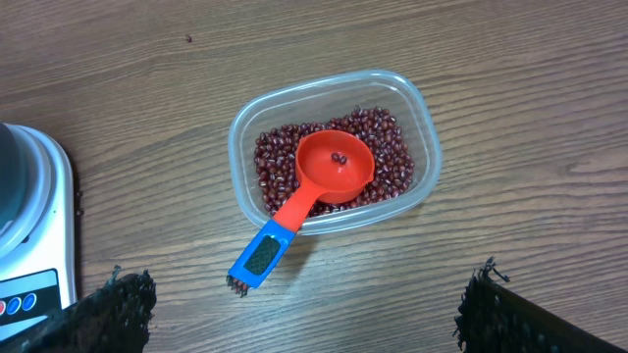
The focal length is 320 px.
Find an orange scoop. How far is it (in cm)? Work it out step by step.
Location: (317, 170)
Opposite edges: (296, 174), (358, 195)
Apparent size = √((358 − 296)² + (195 − 174)²) = 65 px
True size ≈ 5.2 cm
Distance = focal length × true size / apparent size = 320 × 5.2 / 65 = 25.6 cm
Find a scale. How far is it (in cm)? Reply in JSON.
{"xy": [37, 288], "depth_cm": 28.7}
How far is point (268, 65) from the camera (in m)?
0.35
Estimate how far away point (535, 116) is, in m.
0.32
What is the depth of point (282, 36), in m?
0.36
